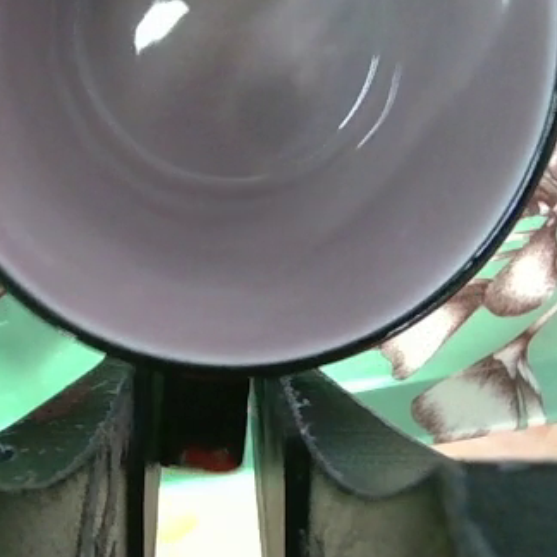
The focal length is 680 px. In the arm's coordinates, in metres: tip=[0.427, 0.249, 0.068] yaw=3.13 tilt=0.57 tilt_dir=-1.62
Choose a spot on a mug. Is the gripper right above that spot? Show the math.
Mug: pixel (251, 59)
Where the gripper would land: (209, 323)
Gap right in the picture ≈ 0.009 m
Gap up in the picture ≈ 0.056 m
Picture right, in the arm's axes = (cos(yaw), sin(yaw)) = (cos(3.13), sin(3.13)) = (-1.000, 0.012)
Picture up, in the arm's axes = (-sin(yaw), cos(yaw)) = (-0.012, -1.000)
Move = gap right × picture right + gap up × picture up = 0.009 × (-1.000, 0.012) + 0.056 × (-0.012, -1.000) = (-0.010, -0.056) m
Target = tip + move = (0.427, 0.249) + (-0.010, -0.056) = (0.417, 0.193) m
Distance to move = √((-0.010)² + (-0.056)²) = 0.057 m
Lined up (within 0.02 m)? 0.057 ≥ 0.02, so no
